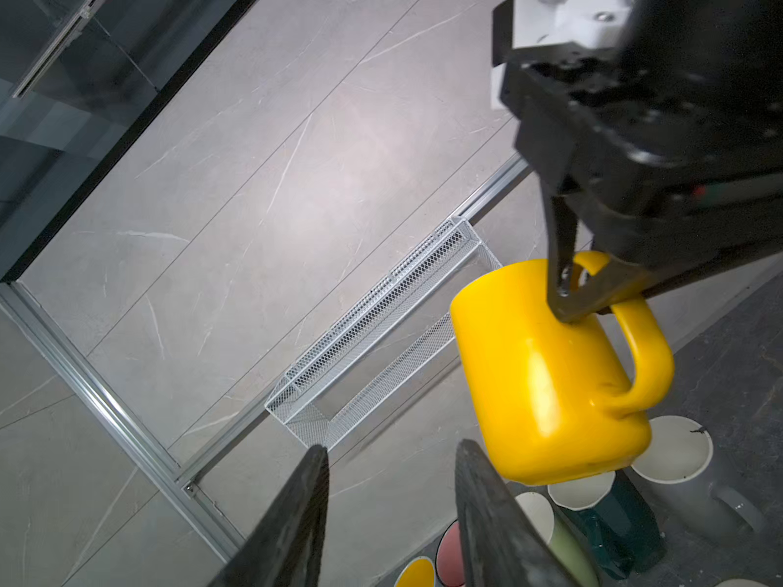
The gap from the gripper tips to the yellow mug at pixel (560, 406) is around 3 inches.
